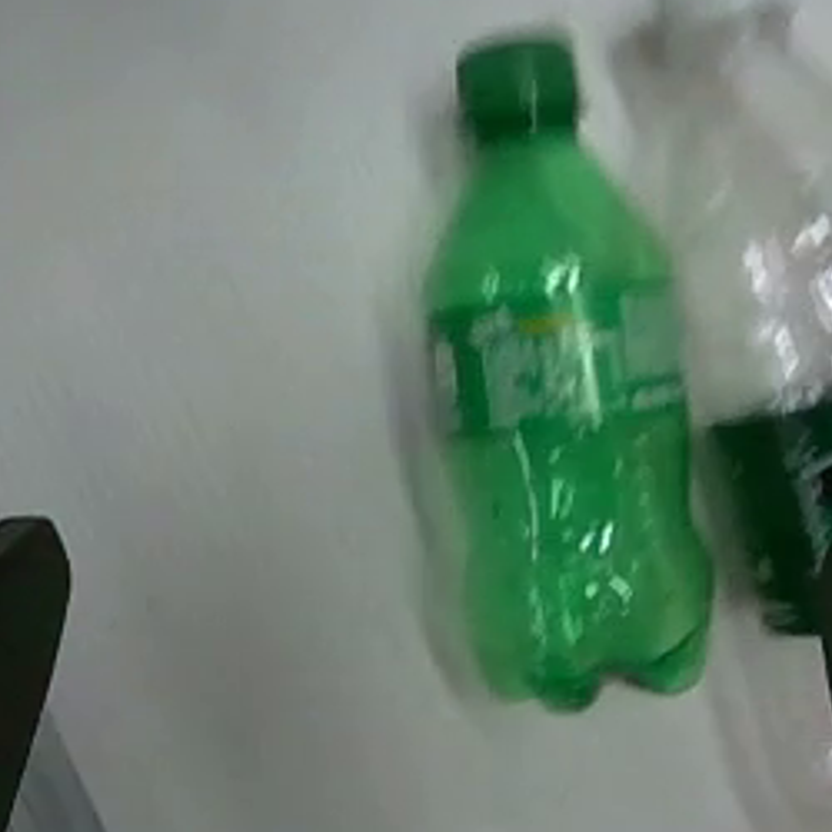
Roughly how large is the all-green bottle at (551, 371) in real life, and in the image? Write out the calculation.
Real size ≈ 16.3 cm
Endpoints: (508, 38), (594, 701)
Apparent size = sqrt((594 - 508)^2 + (701 - 38)^2) = 669 px
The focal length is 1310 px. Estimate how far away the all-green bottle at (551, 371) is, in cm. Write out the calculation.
Depth = focal length * real size / apparent size = 1310 * 16.3 / 669 = 31.9 cm
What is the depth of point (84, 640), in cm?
35.2
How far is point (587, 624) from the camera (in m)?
0.311
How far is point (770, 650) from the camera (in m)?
0.355
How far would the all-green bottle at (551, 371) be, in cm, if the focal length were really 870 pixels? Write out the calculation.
Depth = focal length * real size / apparent size = 870 * 16.3 / 669 = 21.2 cm
